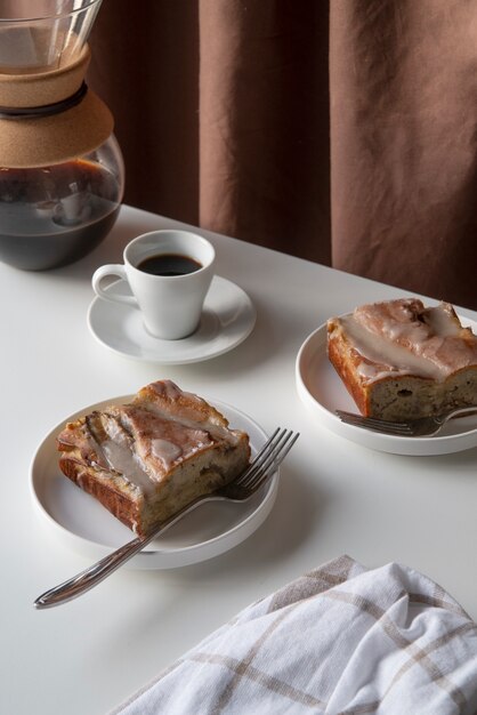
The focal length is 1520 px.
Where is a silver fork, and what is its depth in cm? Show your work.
Pixel: (135, 546)
Edge pixels: (37, 608), (297, 439)
Span in the image = sqrt((297 - 37)^2 + (608 - 439)^2) = 310 px
True span ≈ 17.9 cm
Depth = focal length * true span / span in the image = 1520 * 17.9 / 310 = 87.8 cm
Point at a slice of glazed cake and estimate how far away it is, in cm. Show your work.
Pixel: (153, 454)
Edge pixels: (59, 465), (247, 442)
Span in the image = sqrt((247 - 59)^2 + (465 - 442)^2) = 189 px
True span ≈ 10.8 cm
Depth = focal length * true span / span in the image = 1520 * 10.8 / 189 = 86.9 cm
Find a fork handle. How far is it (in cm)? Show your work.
Pixel: (104, 565)
Edge pixels: (35, 607), (202, 499)
Span in the image = sqrt((202 - 35)^2 + (607 - 499)^2) = 199 px
True span ≈ 10.5 cm
Depth = focal length * true span / span in the image = 1520 * 10.5 / 199 = 80.2 cm
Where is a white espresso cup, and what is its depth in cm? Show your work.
Pixel: (163, 280)
Edge pixels: (95, 291), (212, 272)
Span in the image = sqrt((212 - 95)^2 + (291 - 272)^2) = 119 px
True span ≈ 8.1 cm
Depth = focal length * true span / span in the image = 1520 * 8.1 / 119 = 103.5 cm
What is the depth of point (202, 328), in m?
1.054
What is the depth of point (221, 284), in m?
1.100
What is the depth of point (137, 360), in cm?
100.6
